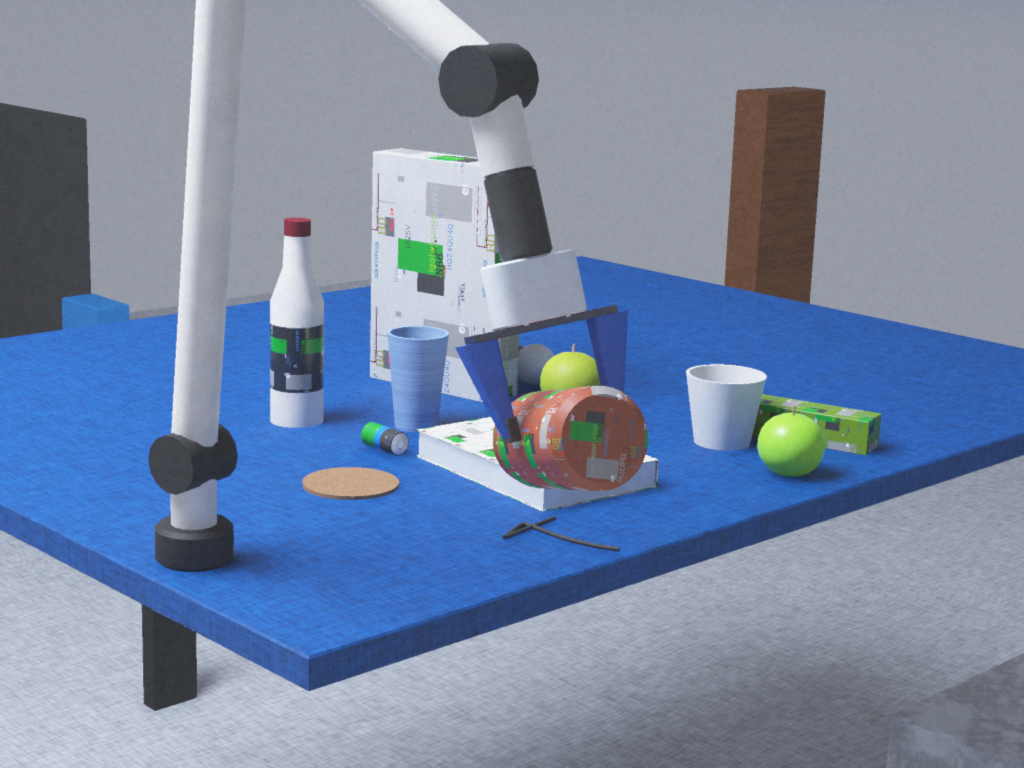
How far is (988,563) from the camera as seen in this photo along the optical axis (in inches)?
171.52

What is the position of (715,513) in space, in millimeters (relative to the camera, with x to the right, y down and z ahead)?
(200, 127, 1751)

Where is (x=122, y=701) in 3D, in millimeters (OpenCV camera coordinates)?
(-750, 612, 3428)

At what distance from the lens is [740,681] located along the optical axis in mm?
3616

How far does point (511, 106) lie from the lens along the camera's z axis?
4.299 feet

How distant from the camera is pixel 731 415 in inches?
76.81

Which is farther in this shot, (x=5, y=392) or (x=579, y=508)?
(x=5, y=392)

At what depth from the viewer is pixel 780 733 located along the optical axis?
11.106ft

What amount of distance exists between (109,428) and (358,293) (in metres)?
0.819

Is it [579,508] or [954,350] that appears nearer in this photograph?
[579,508]

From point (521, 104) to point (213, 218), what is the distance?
0.991 feet

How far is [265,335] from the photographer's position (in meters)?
2.443

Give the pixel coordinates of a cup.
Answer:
[417,375]

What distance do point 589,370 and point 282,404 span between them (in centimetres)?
35.8

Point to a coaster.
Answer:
(350, 483)

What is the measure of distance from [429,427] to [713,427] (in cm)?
31.8

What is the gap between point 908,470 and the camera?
1.923 meters

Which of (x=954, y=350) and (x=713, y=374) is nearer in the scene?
(x=713, y=374)

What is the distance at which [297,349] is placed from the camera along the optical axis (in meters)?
1.979
